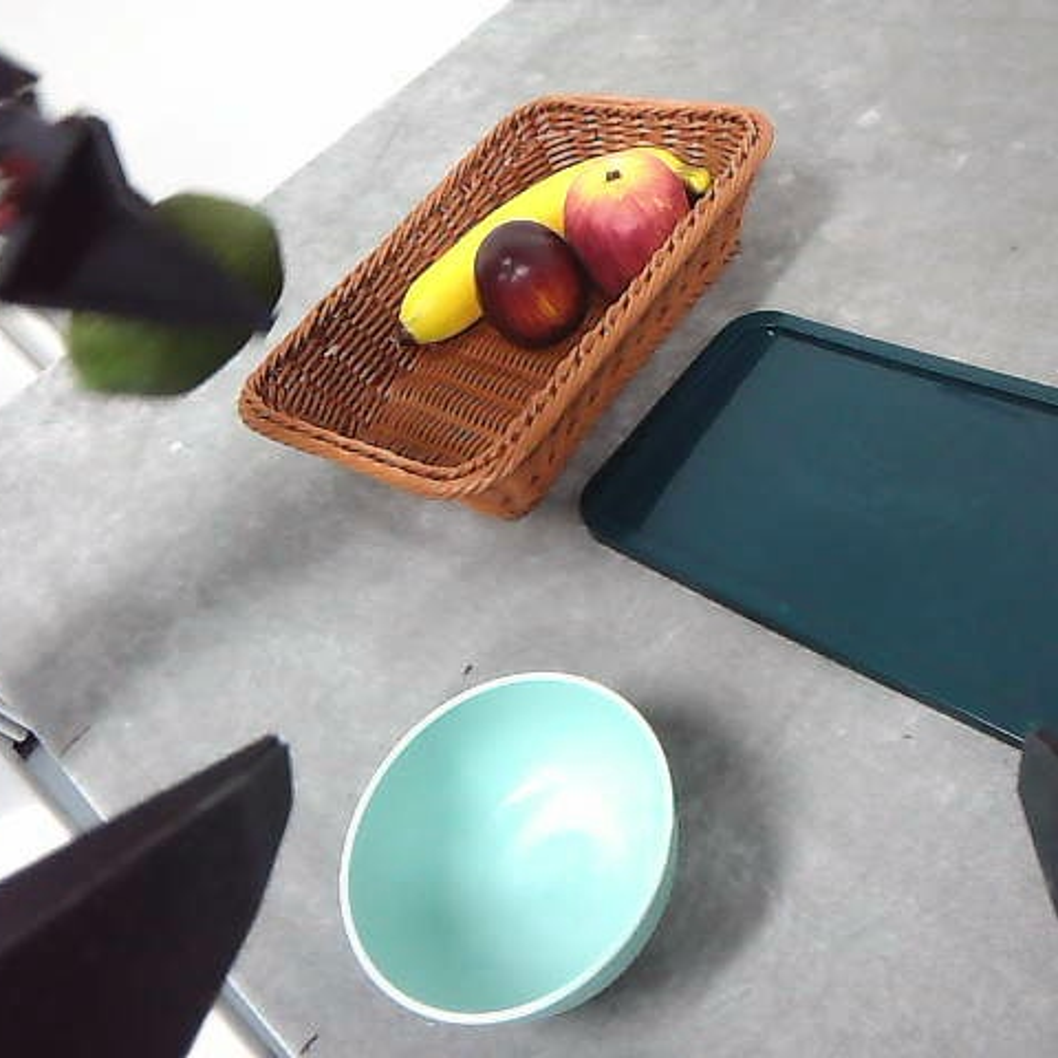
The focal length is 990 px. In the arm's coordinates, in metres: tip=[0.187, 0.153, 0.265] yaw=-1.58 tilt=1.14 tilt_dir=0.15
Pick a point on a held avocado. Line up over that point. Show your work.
Held avocado: pixel (148, 353)
Going straight down, the gripper lands: below the picture
Offset right in the picture ≈ -0.206 m
Offset up in the picture ≈ 0.220 m
Picture right, in the arm's axes = (cos(yaw), sin(yaw)) = (cos(-1.58), sin(-1.58)) = (-0.009, -1.000)
Picture up, in the arm's axes = (-sin(yaw), cos(yaw)) = (1.000, -0.009)
Move = offset right × picture right + offset up × picture up = -0.206 × (-0.009, -1.000) + 0.220 × (1.000, -0.009) = (0.222, 0.204) m
Goal = tip + move = (0.187, 0.153) + (0.222, 0.204) = (0.409, 0.357) m
Distance to move = √(0.222² + 0.204²) = 0.301 m
Lined up already (within 0.02 m)? 0.301 ≥ 0.02, so no
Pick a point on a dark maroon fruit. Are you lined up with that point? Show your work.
Dark maroon fruit: pixel (527, 278)
Going straight down, the gripper lands: below the picture
Offset right in the picture ≈ -0.126 m
Offset up in the picture ≈ 0.388 m
Picture right, in the arm's axes = (cos(yaw), sin(yaw)) = (cos(-1.58), sin(-1.58)) = (-0.009, -1.000)
Picture up, in the arm's axes = (-sin(yaw), cos(yaw)) = (1.000, -0.009)
Move = offset right × picture right + offset up × picture up = -0.126 × (-0.009, -1.000) + 0.388 × (1.000, -0.009) = (0.389, 0.123) m
Goal = tip + move = (0.187, 0.153) + (0.389, 0.123) = (0.576, 0.276) m
Distance to move = √(0.389² + 0.123²) = 0.408 m
Lined up (within 0.02 m)? 0.408 ≥ 0.02, so no
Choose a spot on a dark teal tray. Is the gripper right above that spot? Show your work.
Dark teal tray: pixel (922, 519)
Going straight down, the gripper lands: below the picture
Offset right in the picture ≈ 0.044 m
Offset up in the picture ≈ 0.230 m
Picture right, in the arm's axes = (cos(yaw), sin(yaw)) = (cos(-1.58), sin(-1.58)) = (-0.009, -1.000)
Picture up, in the arm's axes = (-sin(yaw), cos(yaw)) = (1.000, -0.009)
Move = offset right × picture right + offset up × picture up = 0.044 × (-0.009, -1.000) + 0.230 × (1.000, -0.009) = (0.230, -0.046) m
Goal = tip + move = (0.187, 0.153) + (0.230, -0.046) = (0.417, 0.107) m
Distance to move = √(0.230² + (-0.046)²) = 0.235 m
Lined up (within 0.02 m)? 0.235 ≥ 0.02, so no
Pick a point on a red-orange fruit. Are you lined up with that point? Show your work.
Red-orange fruit: pixel (622, 214)
Going straight down, the gripper lands: below the picture
Offset right in the picture ≈ -0.071 m
Offset up in the picture ≈ 0.409 m
Picture right, in the arm's axes = (cos(yaw), sin(yaw)) = (cos(-1.58), sin(-1.58)) = (-0.009, -1.000)
Picture up, in the arm's axes = (-sin(yaw), cos(yaw)) = (1.000, -0.009)
Move = offset right × picture right + offset up × picture up = -0.071 × (-0.009, -1.000) + 0.409 × (1.000, -0.009) = (0.410, 0.067) m
Goal = tip + move = (0.187, 0.153) + (0.410, 0.067) = (0.597, 0.220) m
Distance to move = √(0.410² + 0.067²) = 0.415 m
Lined up (within 0.02 m)? 0.415 ≥ 0.02, so no
